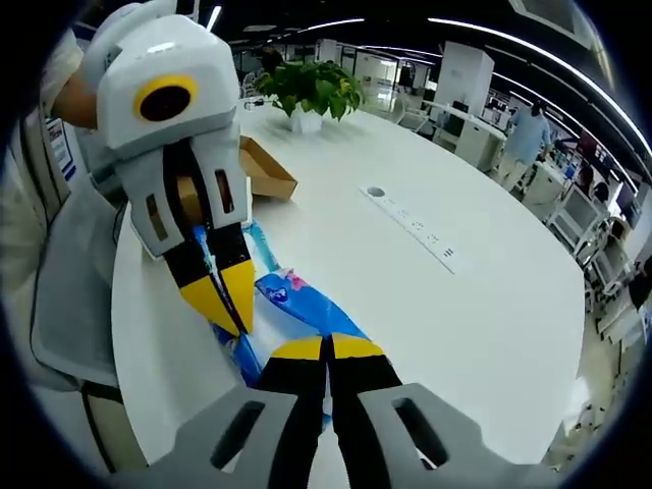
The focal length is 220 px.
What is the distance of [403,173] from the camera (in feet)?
1.824

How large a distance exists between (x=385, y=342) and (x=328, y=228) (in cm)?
21.4

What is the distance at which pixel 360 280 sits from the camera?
1.012 feet

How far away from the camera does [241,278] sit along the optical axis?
0.381 ft

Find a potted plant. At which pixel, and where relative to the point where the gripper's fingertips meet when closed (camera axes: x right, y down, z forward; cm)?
(314, 87), offset (-5.3, -54.9, 43.4)

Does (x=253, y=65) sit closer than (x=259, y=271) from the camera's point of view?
No

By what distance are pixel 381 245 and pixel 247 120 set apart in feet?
2.962

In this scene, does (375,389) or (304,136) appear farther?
(304,136)

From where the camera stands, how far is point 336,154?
1.970 feet

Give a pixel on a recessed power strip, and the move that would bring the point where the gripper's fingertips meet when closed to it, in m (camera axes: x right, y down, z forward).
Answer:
(413, 226), offset (0.159, -0.083, 0.274)

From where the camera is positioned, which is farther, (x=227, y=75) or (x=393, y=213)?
(x=393, y=213)

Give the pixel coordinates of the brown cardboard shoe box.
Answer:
[267, 172]

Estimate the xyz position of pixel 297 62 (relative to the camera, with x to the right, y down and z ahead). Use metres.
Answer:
(-0.092, -0.560, 0.499)

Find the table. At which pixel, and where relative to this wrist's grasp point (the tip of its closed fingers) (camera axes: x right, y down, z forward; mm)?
[489,305], offset (269, 56, 153)

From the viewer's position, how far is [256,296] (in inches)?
5.61

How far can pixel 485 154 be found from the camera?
217.2 cm

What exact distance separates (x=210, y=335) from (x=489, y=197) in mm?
792

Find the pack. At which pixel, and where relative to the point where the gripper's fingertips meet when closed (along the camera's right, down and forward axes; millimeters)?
(305, 305), offset (-27, -11, 16)

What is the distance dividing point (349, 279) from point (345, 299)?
33 millimetres

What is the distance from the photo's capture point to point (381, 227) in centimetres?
39.1

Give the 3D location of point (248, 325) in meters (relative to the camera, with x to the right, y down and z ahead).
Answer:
(-0.050, 0.053, 0.121)

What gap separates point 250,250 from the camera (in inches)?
11.15
